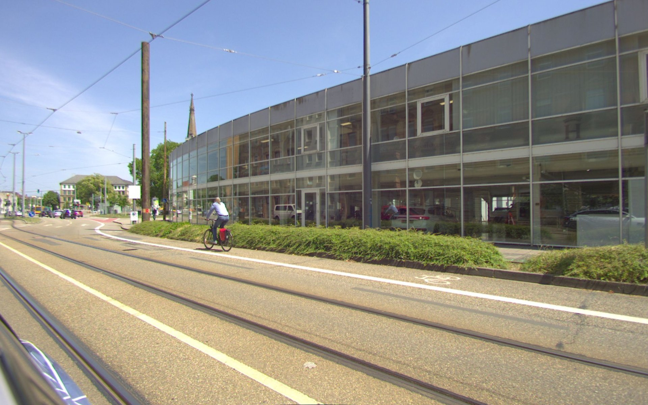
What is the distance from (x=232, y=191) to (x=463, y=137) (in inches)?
673

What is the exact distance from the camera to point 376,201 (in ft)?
52.3

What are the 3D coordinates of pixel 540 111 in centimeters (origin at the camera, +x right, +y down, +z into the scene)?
(714, -280, 1086)

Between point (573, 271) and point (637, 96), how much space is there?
662 centimetres

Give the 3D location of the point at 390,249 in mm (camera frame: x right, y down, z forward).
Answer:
(1856, 1218, 8681)

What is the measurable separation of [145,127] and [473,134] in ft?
68.4

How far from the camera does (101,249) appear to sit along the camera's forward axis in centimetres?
1270

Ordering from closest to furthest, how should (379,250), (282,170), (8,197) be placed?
(379,250) → (282,170) → (8,197)

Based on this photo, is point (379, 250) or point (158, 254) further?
point (158, 254)

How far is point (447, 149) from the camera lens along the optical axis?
41.4ft

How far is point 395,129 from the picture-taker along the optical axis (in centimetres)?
1911

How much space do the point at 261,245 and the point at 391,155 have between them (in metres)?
6.49

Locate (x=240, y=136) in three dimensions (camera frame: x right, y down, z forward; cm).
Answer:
(-509, -412, 2182)

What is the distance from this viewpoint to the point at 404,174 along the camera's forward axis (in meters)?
15.0

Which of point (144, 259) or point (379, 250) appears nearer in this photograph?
point (379, 250)

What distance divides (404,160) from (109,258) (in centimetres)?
1097

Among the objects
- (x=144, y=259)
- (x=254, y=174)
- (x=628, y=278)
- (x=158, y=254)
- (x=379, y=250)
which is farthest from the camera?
(x=254, y=174)

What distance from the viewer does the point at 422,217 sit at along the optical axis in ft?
45.1

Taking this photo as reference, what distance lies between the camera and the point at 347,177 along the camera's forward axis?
649 inches

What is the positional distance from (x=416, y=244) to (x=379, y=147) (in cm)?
710

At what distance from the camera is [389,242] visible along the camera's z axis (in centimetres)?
890

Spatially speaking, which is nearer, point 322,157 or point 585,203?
point 585,203

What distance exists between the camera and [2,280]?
7222 mm
